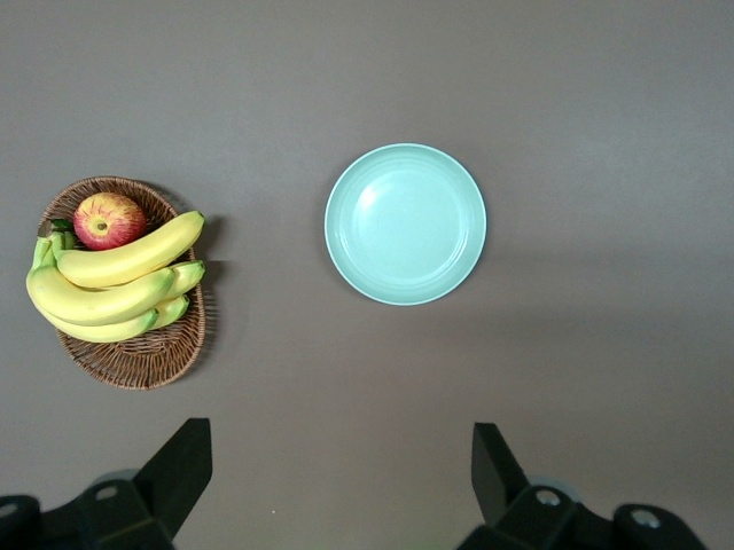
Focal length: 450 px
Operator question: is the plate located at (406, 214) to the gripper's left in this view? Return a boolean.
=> False
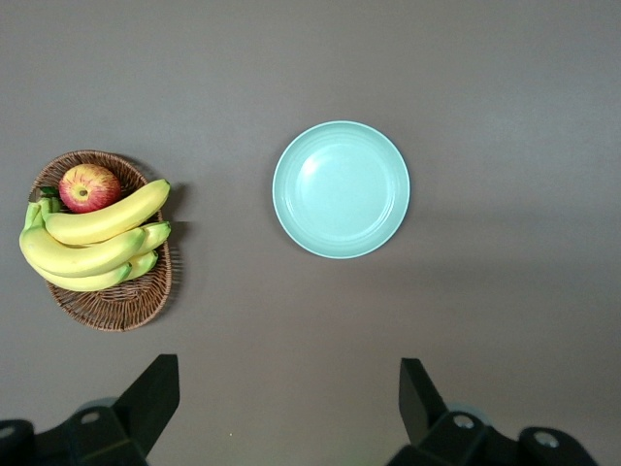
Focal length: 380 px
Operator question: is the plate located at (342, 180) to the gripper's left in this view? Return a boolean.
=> False
